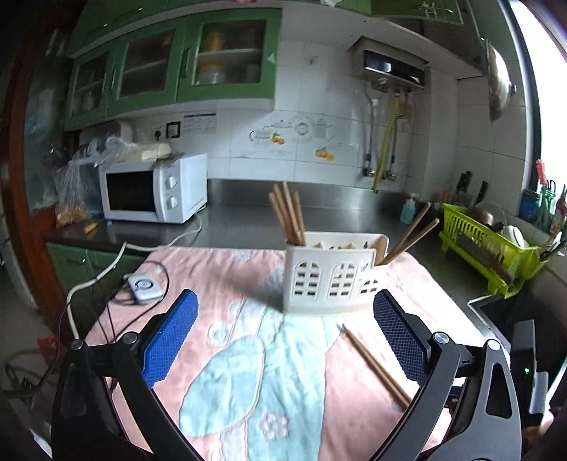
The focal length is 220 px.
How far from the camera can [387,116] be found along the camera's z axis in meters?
0.973

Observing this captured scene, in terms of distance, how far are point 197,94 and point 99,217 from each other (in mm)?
732

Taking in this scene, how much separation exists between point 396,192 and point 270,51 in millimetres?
976

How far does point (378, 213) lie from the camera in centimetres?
112.5

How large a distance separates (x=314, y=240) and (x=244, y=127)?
822 mm

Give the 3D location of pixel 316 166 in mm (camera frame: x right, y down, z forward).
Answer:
(158, -320, 1078)

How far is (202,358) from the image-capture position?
10.70 inches

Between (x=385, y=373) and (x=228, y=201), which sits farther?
(x=228, y=201)

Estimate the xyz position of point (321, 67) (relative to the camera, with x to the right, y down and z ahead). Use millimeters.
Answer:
(182, -816, 873)

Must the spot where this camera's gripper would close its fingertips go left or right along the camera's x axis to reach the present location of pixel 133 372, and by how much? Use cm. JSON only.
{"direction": "left", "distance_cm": 4.8}

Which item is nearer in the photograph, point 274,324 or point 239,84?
point 274,324

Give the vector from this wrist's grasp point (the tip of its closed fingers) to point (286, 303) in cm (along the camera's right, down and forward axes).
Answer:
(0.2, 9.9, 24.9)

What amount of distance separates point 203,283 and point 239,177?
73.7 centimetres

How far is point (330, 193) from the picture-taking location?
111.7cm

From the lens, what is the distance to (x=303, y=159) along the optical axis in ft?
3.481

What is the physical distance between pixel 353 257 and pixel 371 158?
905 mm

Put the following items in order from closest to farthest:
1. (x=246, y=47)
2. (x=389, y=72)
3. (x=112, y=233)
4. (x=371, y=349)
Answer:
(x=371, y=349), (x=246, y=47), (x=112, y=233), (x=389, y=72)

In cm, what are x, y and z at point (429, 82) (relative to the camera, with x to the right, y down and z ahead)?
(75.2, -77.0, 76.3)

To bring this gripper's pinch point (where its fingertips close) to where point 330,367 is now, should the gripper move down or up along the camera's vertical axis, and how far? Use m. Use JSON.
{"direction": "down", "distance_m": 0.174}

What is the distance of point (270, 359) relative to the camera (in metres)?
0.288

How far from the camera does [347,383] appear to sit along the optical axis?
24.9 cm

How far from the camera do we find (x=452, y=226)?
2.212ft

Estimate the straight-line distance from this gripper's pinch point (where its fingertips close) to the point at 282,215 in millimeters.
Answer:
189

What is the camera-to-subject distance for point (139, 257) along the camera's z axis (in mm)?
540

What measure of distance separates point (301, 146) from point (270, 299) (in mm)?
831

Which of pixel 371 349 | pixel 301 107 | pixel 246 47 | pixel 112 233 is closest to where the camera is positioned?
pixel 371 349

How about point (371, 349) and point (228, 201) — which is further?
point (228, 201)
